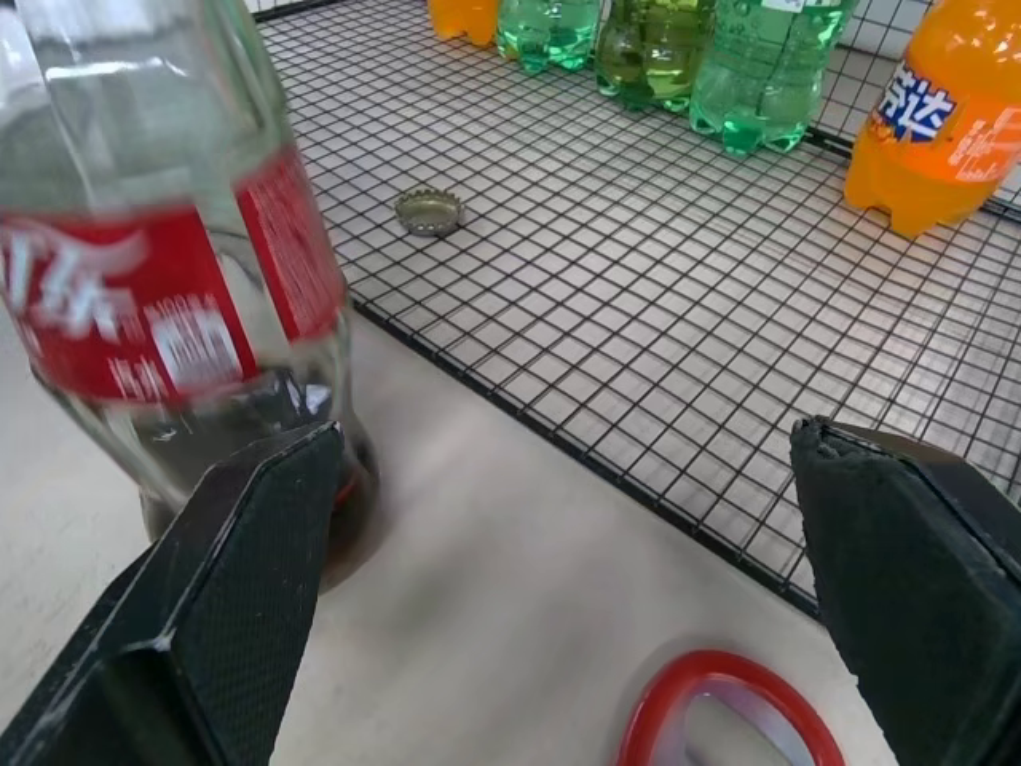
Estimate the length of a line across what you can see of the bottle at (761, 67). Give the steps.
True size ≈ 5.4 cm
Edge pixels: (708, 52), (820, 84)
Size in the image = √((820 − 708)² + (84 − 52)²) = 116 px
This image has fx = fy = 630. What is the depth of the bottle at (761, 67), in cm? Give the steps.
Distance from the camera = focal length × true size ÷ size in the image = 630 × 5.4 ÷ 116 = 29.3 cm
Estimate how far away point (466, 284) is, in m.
0.248
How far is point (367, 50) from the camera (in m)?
0.401
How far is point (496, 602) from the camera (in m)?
0.164
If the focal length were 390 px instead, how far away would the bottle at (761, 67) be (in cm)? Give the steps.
Distance from the camera = focal length × true size ÷ size in the image = 390 × 5.4 ÷ 116 = 18.2 cm
